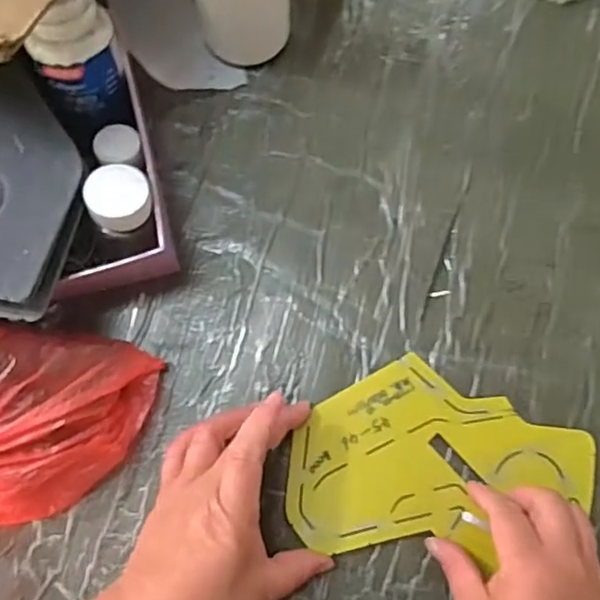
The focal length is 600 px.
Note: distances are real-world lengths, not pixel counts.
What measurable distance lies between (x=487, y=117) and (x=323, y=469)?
0.281 m

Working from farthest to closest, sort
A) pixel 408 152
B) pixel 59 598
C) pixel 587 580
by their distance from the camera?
pixel 408 152, pixel 59 598, pixel 587 580

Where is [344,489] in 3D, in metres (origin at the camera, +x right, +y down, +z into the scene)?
(0.030, 0.124, 0.388)

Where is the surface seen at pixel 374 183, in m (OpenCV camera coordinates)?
(0.055, -0.084, 0.433)

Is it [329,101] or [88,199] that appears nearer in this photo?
[88,199]

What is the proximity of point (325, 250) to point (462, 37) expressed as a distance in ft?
0.648

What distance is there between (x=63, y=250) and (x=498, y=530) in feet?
0.974

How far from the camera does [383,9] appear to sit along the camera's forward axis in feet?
1.493

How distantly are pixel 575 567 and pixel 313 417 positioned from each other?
17.4 cm

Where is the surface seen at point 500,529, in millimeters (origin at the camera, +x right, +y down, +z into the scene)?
(116, 133, 339)

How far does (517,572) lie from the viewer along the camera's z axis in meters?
0.318

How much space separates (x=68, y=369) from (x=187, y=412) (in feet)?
0.272

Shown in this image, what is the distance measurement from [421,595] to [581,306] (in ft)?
0.734

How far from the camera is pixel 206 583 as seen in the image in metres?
0.317

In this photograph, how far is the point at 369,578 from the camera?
381 mm

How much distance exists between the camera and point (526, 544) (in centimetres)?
32.5

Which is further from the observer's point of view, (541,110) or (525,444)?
(541,110)

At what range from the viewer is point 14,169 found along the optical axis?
34.7 cm

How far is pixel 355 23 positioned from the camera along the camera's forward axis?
45.3cm

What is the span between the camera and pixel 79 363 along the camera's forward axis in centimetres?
36.3

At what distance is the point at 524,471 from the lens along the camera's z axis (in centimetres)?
39.0

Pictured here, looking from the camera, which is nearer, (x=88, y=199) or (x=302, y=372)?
(x=88, y=199)

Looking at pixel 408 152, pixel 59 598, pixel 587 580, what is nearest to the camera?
pixel 587 580
